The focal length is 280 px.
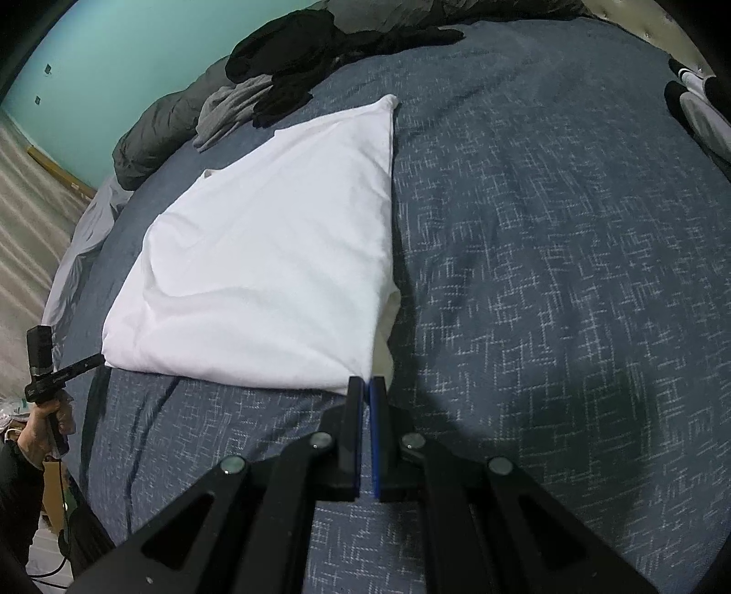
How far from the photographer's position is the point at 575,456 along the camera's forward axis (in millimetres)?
91

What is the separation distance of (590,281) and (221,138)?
0.735 metres

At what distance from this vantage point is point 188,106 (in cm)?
60.3

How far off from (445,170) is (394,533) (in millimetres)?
248

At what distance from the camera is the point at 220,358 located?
0.617ft

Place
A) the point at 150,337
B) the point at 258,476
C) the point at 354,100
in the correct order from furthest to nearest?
the point at 354,100
the point at 150,337
the point at 258,476

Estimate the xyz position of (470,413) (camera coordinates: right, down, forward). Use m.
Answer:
(0.051, 0.049, 0.126)

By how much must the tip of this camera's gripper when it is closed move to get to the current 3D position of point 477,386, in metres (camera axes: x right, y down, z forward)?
(0.055, 0.000, 0.001)

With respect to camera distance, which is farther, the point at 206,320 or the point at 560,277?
the point at 206,320

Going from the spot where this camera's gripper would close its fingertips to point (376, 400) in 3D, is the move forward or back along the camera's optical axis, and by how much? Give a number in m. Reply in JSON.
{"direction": "back", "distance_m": 0.025}

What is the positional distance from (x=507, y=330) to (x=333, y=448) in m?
0.106

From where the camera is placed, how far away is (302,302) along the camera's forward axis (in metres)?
0.180

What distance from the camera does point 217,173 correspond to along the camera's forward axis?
1.237 ft

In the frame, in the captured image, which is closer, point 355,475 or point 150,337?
point 355,475

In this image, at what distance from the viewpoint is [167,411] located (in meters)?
0.221

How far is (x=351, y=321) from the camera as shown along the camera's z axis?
0.158 meters

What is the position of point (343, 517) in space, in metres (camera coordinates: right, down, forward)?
(-0.012, 0.109, 0.123)

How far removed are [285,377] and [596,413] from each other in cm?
17.2

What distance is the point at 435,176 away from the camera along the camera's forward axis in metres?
0.201

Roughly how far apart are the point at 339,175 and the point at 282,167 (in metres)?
0.101

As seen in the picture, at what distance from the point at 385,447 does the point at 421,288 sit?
10.9 cm

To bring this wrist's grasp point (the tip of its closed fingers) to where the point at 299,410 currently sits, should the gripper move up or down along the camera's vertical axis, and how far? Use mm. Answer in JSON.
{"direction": "down", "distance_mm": 25}

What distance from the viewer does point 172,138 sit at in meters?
0.673

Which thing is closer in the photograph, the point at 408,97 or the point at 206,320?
the point at 206,320

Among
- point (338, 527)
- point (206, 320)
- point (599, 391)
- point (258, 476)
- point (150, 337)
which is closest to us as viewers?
point (258, 476)

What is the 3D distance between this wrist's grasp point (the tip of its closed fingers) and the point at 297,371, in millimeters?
50

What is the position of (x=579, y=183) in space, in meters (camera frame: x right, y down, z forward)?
(0.156, -0.096, 0.146)
